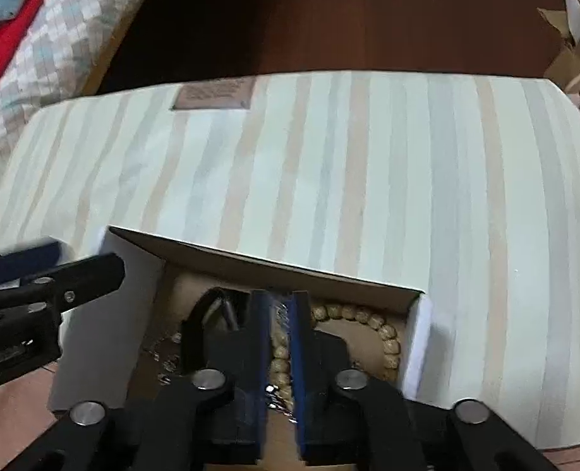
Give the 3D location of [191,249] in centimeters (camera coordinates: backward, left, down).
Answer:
(-19.4, 5.0, 0.8)

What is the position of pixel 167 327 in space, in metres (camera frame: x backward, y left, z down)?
(-0.248, 0.081, 0.063)

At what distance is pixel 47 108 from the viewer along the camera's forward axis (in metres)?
0.37

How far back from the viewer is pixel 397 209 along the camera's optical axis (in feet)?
0.78

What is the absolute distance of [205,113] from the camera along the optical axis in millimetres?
301

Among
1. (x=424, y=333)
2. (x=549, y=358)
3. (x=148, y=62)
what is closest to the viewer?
(x=424, y=333)

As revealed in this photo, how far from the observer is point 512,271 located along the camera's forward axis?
20.7cm

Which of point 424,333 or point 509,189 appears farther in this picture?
point 509,189

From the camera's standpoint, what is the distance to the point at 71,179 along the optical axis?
31.9 cm

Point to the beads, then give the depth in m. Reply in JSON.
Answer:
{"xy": [373, 322], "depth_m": 0.213}

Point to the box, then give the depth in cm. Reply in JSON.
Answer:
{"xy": [420, 331], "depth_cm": 14.7}

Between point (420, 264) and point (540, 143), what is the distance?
0.404 feet

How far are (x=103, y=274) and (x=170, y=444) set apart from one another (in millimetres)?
107

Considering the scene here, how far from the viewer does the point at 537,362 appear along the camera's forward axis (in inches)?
7.33

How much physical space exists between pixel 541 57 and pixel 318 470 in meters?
0.97

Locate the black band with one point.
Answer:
(196, 331)

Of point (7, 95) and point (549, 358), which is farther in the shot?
point (7, 95)

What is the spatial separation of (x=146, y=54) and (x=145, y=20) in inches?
7.76

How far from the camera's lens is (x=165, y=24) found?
3.465 feet

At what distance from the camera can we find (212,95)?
1.002ft
